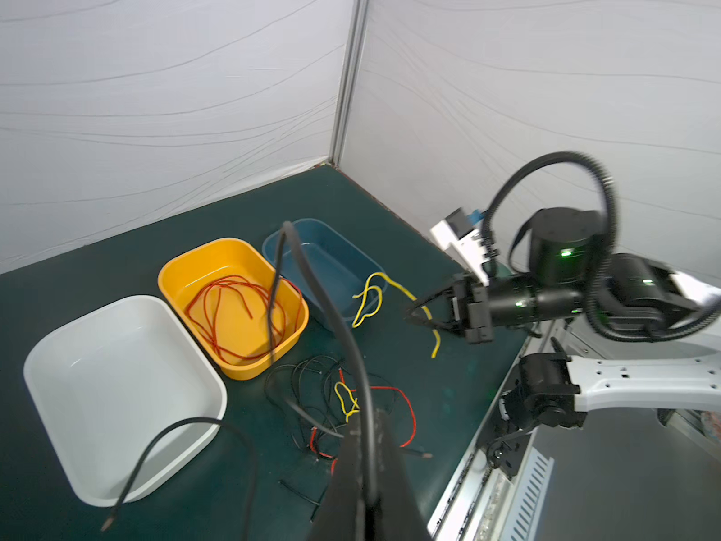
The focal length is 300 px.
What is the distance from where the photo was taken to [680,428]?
0.61m

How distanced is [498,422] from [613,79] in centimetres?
58.5

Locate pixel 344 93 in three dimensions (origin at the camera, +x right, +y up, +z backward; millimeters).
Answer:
(-47, 477, -854)

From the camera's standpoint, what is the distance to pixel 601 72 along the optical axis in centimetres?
49.9

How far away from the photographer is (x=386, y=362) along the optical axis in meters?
0.57

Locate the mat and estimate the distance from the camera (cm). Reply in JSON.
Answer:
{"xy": [31, 281], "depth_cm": 51.8}

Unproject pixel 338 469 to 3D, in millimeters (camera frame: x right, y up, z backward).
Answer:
(-5, -43, -71)

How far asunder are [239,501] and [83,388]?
0.876ft

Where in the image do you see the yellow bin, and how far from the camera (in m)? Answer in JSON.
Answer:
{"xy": [260, 368], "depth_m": 0.466}

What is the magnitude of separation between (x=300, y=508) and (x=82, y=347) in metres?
0.38

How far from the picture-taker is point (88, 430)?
1.333 ft

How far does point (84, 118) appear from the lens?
477 millimetres

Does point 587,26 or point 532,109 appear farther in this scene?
point 532,109

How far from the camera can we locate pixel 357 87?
84.1 cm

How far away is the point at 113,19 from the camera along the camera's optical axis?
43.2 centimetres

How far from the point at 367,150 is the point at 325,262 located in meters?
0.41

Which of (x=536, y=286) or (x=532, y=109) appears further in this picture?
(x=532, y=109)

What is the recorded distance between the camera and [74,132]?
47.9 cm

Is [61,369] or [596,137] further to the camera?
[596,137]
